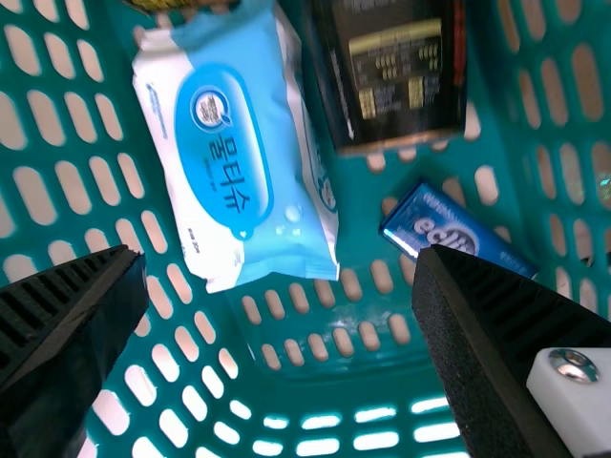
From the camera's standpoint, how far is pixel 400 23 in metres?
0.138

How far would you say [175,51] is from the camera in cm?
18.1

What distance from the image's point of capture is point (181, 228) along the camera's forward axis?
19.9 centimetres

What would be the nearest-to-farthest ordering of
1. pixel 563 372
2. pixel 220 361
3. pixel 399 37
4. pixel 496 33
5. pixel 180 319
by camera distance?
pixel 563 372 → pixel 399 37 → pixel 496 33 → pixel 180 319 → pixel 220 361

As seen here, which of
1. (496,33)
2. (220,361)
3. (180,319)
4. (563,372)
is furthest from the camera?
(220,361)

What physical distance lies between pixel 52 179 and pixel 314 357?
186 mm

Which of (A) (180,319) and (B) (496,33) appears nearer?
(B) (496,33)

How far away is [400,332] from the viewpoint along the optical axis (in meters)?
0.237

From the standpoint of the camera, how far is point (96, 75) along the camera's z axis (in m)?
0.204

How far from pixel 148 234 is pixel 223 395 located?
0.358 feet

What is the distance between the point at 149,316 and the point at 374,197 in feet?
0.463

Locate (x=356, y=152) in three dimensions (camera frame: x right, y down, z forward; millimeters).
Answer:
(22, -31, 162)

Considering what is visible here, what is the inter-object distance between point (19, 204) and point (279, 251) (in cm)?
11.5

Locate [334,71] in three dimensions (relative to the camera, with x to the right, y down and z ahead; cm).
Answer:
(1.2, -6.3, 15.3)

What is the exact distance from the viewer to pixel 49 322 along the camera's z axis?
3.10 inches

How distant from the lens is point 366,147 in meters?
0.158

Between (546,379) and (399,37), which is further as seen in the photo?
(399,37)

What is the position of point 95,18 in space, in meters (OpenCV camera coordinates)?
(-0.121, -0.118, 0.212)

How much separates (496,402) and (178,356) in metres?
0.180

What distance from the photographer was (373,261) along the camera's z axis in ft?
0.751

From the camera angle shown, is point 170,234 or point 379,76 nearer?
point 379,76

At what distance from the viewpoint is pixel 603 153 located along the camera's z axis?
0.131 meters

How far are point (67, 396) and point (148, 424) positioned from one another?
0.125 metres
